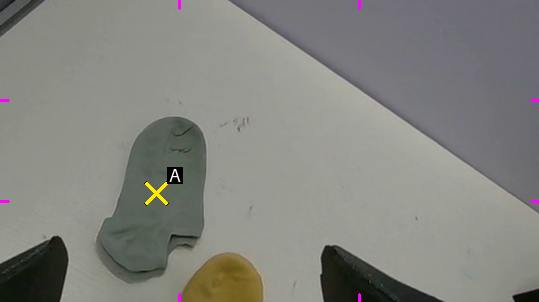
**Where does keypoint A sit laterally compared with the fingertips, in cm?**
4.5 left

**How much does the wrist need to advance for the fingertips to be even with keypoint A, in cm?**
18.2

